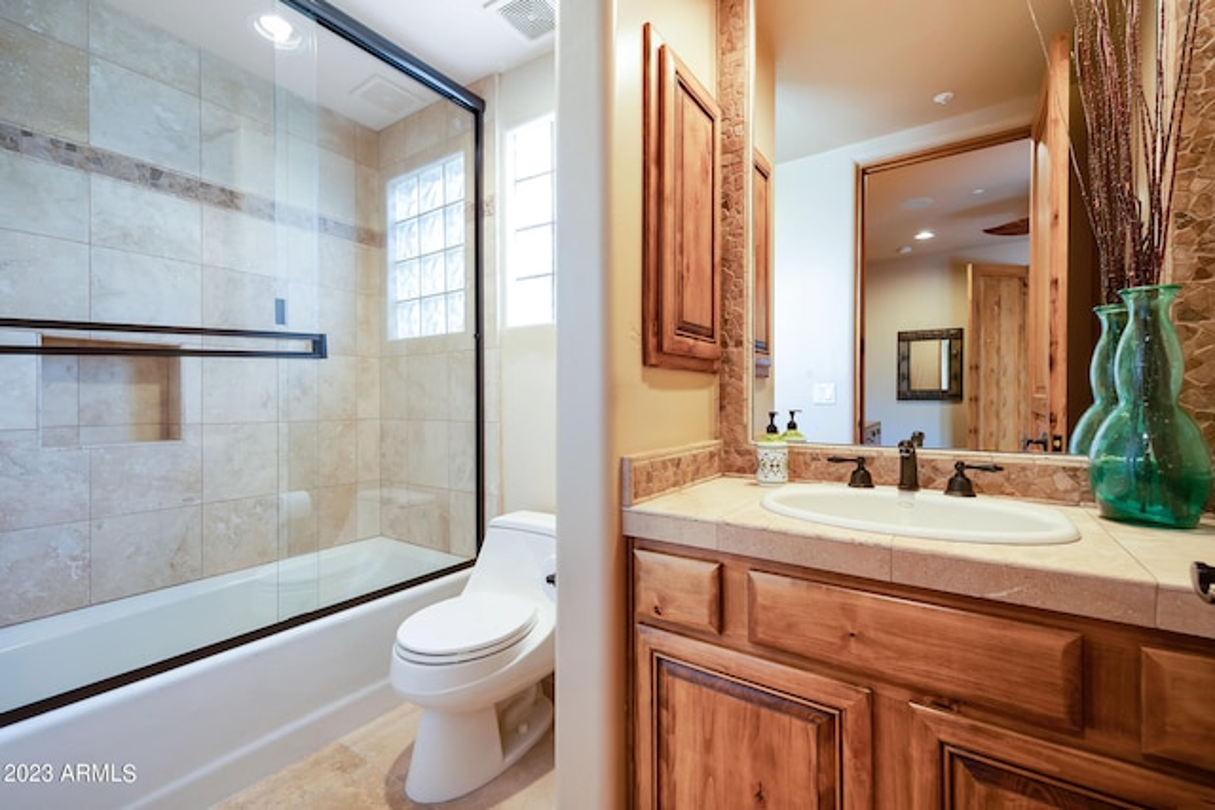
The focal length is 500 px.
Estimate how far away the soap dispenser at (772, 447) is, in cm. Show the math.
Endpoints: (772, 411), (772, 484)
Actual span ≈ 19.9 cm
Span in pixels = 484 − 411 = 73 px
Distance from the camera = focal length × actual span ÷ span in pixels = 500 × 19.9 ÷ 73 = 136.3 cm
